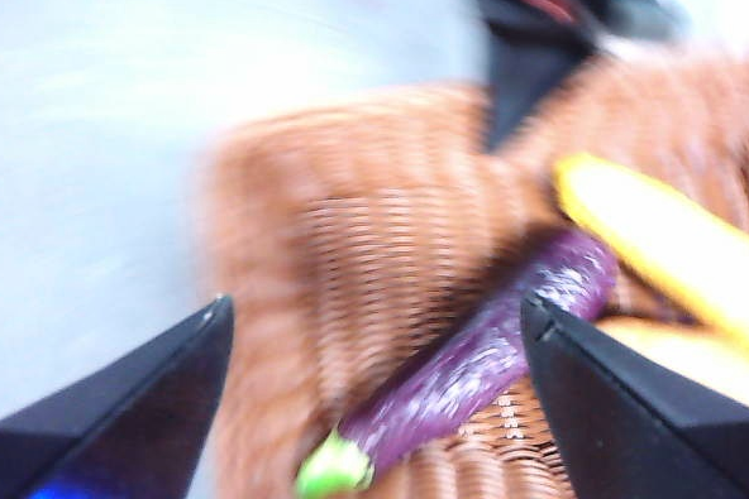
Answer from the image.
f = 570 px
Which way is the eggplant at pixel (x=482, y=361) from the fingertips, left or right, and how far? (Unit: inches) Right: 1.7 in.
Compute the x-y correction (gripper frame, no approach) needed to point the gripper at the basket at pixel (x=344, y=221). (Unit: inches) Left: 0.6 in, down: 1.5 in.
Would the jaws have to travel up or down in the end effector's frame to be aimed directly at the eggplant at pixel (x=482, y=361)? Down.
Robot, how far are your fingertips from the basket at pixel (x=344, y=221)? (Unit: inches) Roughly 6.0 in.
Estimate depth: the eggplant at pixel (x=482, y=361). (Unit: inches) Roughly 9.3 in.
